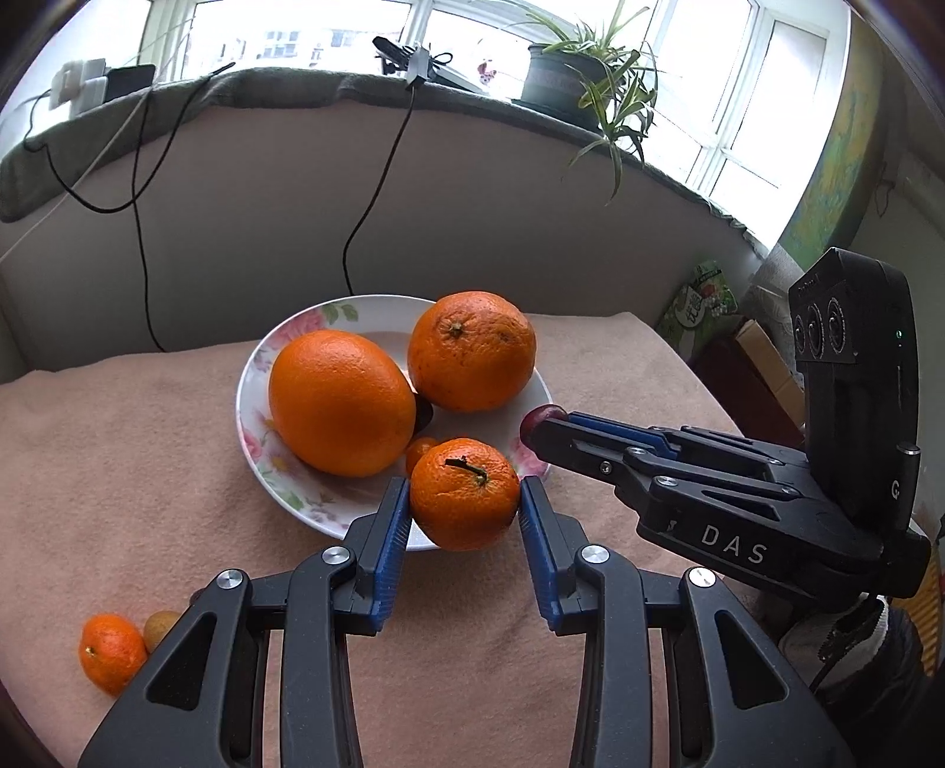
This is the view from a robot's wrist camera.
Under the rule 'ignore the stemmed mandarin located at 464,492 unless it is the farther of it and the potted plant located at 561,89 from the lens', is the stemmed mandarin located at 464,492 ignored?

yes

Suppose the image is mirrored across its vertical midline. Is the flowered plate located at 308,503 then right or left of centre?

right

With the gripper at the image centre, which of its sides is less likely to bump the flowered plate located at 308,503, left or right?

right

